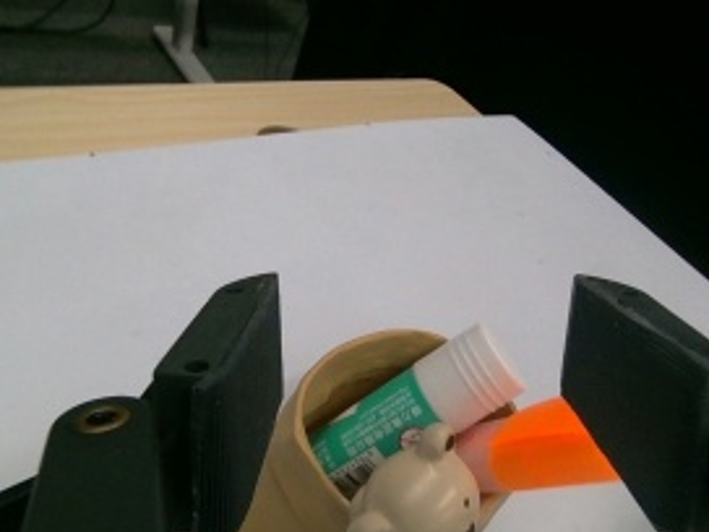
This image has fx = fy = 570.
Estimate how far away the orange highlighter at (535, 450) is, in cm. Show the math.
Physical size ≈ 2.0 cm
Opposite edges: (531, 408), (540, 486)
Apparent size = √((540 − 531)² + (486 − 408)²) = 79 px
Distance from the camera = focal length × physical size ÷ apparent size = 570 × 2.0 ÷ 79 = 14.4 cm
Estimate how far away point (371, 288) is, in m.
0.313
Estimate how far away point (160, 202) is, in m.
0.301
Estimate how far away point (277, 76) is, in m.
1.707
